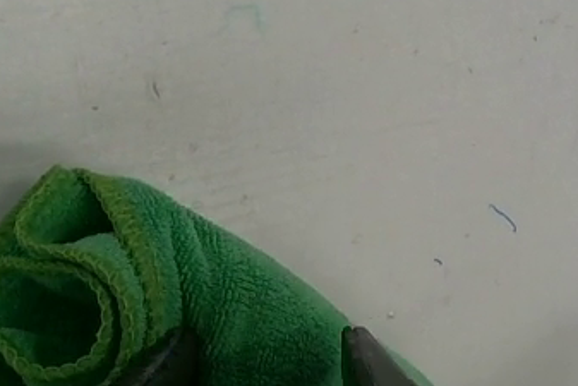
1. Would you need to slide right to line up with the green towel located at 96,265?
no
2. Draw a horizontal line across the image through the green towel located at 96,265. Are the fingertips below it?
yes
